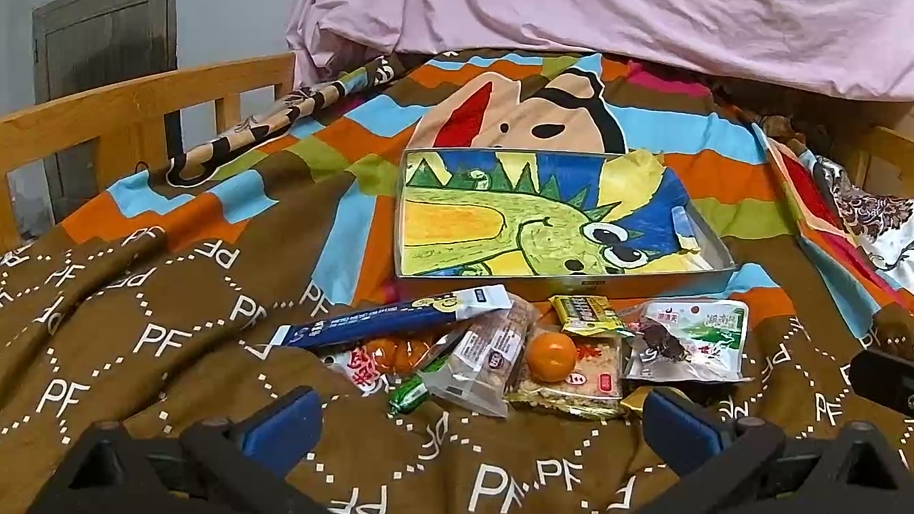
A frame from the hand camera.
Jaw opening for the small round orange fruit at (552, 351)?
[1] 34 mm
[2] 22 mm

[1]

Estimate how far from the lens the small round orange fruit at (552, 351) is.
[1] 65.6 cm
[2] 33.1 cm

[2]

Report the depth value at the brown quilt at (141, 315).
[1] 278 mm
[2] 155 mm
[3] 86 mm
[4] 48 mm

[1]

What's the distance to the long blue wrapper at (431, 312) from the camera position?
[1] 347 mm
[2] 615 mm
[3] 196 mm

[1]

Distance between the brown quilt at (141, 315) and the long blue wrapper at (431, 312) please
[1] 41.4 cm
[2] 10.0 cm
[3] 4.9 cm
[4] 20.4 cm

[4]

